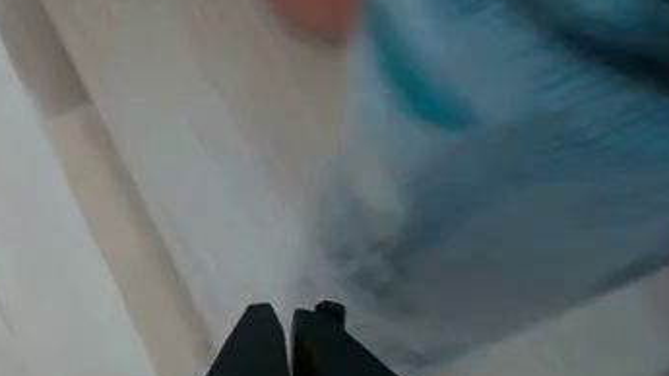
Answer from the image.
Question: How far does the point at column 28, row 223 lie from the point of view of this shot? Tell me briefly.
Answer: About 0.239 meters from the camera.

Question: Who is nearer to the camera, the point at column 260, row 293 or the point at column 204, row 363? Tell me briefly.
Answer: The point at column 260, row 293 is closer.

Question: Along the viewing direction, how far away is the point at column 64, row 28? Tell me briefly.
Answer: 0.224 meters or so.

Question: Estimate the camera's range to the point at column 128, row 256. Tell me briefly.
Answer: Its depth is about 0.239 meters.

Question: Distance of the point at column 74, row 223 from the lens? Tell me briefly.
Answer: Maybe 0.242 meters.

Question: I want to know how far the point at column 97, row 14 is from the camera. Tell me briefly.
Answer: Estimated at 0.228 meters.

